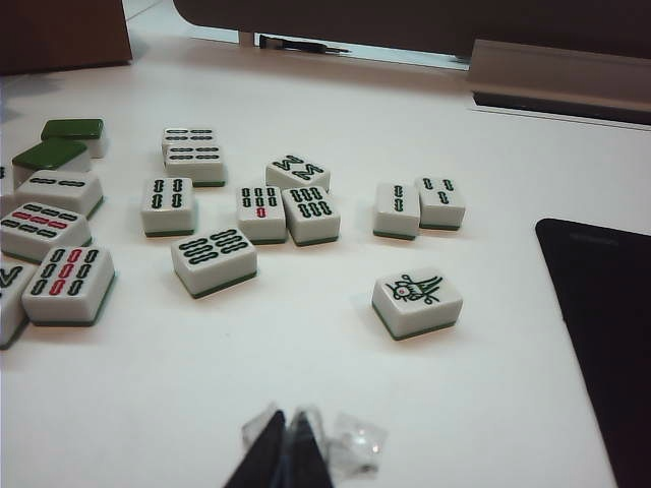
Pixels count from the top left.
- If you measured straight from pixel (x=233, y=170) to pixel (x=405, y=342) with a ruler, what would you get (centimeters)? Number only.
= 22.6
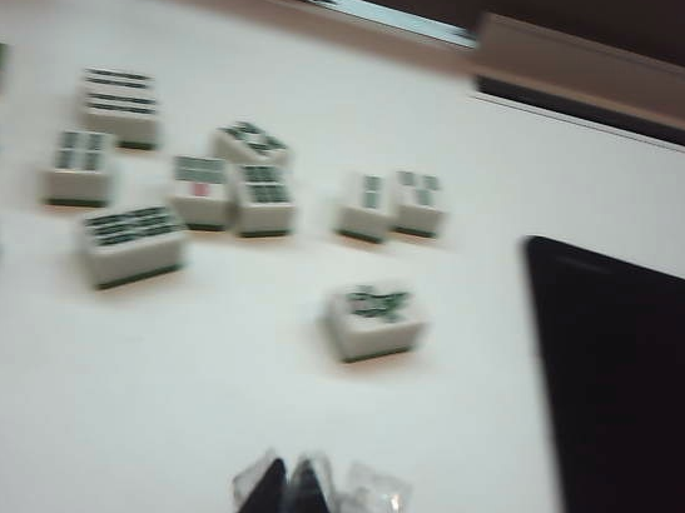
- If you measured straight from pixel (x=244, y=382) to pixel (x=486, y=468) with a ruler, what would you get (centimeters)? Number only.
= 11.2
